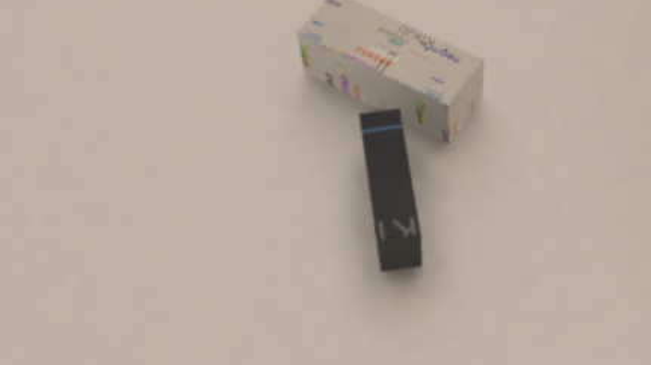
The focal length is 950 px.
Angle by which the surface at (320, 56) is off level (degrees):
90
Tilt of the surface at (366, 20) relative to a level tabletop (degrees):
0
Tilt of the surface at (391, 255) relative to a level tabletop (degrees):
90
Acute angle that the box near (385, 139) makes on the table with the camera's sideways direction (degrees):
85
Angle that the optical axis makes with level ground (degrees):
57
